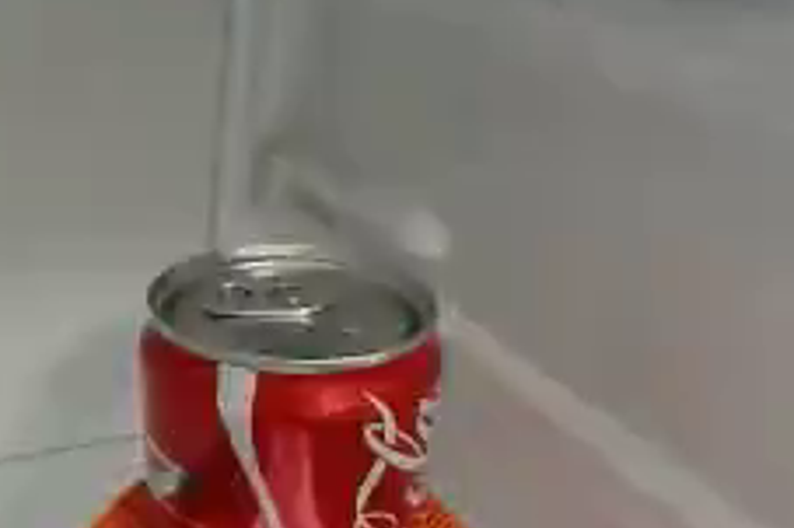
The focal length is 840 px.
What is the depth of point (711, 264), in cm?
15.3
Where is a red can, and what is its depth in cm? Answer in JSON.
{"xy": [295, 361], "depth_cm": 13.5}
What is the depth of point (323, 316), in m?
0.15
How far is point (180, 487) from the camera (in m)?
0.15
